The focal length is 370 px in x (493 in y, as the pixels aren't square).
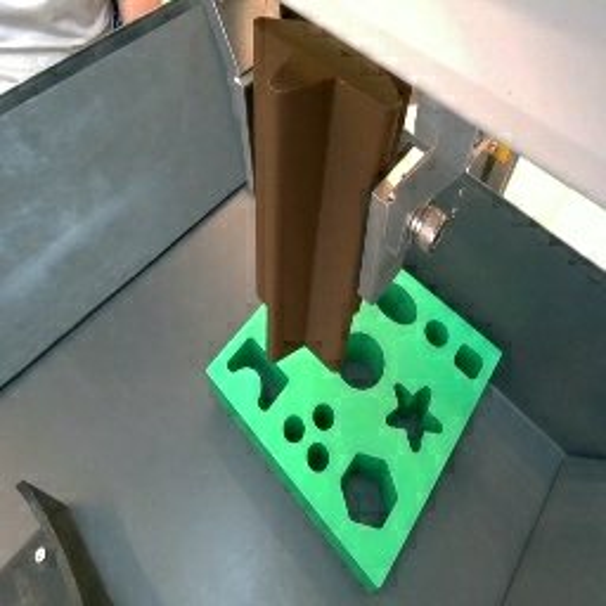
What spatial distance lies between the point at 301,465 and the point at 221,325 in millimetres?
190

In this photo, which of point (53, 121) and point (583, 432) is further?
point (53, 121)

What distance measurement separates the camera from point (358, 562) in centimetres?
32.1

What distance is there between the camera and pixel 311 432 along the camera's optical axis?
14.63 inches

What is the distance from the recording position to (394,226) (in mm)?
114

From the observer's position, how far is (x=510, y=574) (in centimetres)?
36.0

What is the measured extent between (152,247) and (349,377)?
30.9 cm

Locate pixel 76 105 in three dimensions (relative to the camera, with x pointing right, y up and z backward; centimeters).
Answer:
(-28.1, 19.0, -46.9)

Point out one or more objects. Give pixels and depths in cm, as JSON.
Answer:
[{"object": "green board", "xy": [358, 403], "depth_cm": 38.4}]

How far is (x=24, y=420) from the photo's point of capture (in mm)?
429

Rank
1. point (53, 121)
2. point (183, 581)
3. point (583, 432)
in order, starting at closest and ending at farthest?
point (183, 581)
point (583, 432)
point (53, 121)

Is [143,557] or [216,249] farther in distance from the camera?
[216,249]

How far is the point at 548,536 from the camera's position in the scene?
0.358 metres

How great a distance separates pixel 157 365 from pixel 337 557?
26.8 cm

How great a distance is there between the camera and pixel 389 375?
1.303ft

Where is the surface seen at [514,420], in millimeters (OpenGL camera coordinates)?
(254, -103, -426)

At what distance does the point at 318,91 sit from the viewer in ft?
0.349

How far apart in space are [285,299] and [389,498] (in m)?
0.282
